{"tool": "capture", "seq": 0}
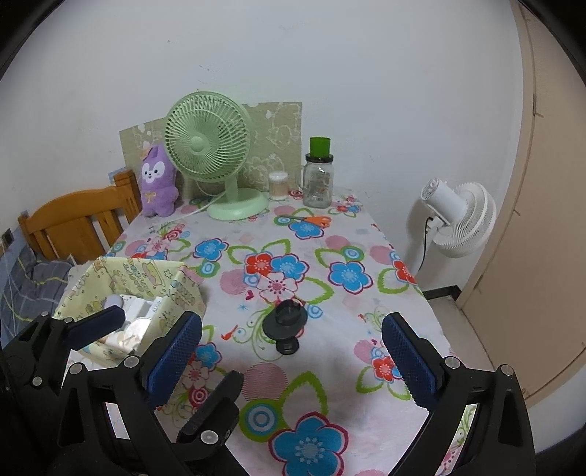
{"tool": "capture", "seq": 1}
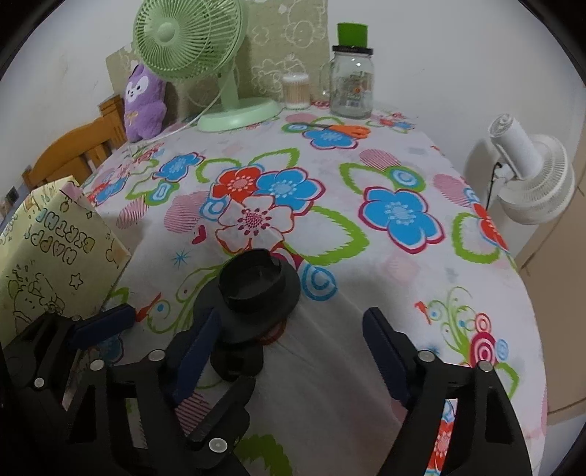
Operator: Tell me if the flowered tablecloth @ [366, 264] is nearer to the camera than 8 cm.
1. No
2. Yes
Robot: 1
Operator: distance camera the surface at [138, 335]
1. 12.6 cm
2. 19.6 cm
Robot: 1
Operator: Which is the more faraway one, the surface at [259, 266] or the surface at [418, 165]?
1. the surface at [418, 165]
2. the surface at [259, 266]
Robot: 1
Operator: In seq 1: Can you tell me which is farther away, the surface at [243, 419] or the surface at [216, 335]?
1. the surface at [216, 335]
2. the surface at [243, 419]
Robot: 1
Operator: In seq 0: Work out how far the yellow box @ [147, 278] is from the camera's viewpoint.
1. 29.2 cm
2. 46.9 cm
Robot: 1
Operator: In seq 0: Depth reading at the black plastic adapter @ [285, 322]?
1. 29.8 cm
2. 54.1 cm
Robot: 1
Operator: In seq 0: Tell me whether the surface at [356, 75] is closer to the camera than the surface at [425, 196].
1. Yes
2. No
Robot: 1
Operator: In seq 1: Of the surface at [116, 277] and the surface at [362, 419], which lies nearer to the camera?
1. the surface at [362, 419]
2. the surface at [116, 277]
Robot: 1
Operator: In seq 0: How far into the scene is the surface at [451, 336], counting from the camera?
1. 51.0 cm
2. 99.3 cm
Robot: 2
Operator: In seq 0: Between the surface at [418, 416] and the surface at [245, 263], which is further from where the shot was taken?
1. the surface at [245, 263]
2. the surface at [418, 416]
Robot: 1
